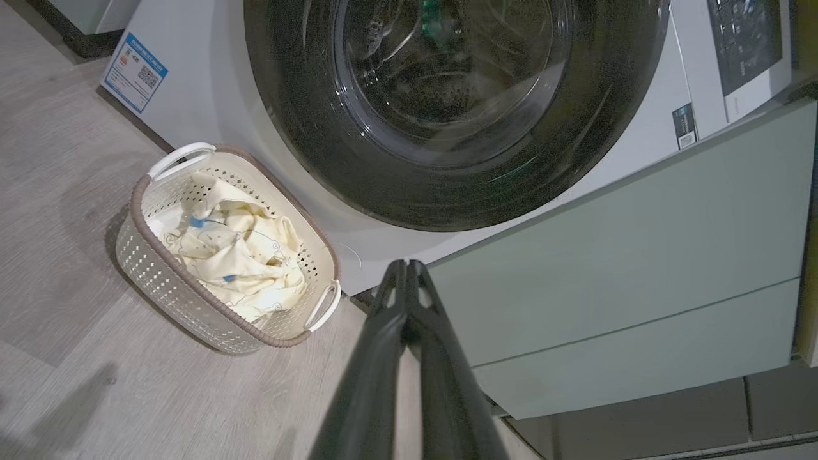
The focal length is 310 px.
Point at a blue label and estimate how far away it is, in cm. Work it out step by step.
Location: (135, 70)
Opposite edges: (112, 56), (156, 91)
Apparent span = √((156 - 112)² + (91 - 56)²) = 56 px
True span ≈ 7.6 cm
Depth = focal length × true span / apparent span = 310 × 7.6 / 56 = 42.1 cm
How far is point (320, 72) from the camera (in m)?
0.408
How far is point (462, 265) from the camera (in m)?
0.604
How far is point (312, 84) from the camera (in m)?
0.408
